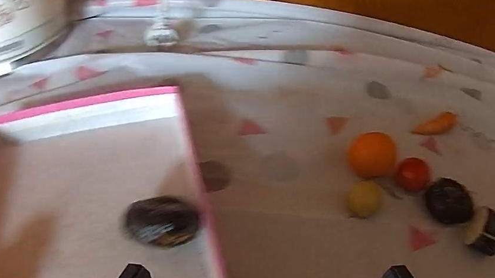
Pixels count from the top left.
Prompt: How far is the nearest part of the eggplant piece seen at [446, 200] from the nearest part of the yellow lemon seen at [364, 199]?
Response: Approximately 4 cm

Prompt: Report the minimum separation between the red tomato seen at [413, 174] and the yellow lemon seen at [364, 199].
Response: Approximately 4 cm

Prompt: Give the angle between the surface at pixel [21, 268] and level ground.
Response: Approximately 2°

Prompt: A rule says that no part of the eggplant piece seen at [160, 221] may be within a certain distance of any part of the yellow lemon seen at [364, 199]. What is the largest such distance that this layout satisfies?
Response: Approximately 11 cm

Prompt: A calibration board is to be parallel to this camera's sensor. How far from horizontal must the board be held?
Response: Approximately 48°

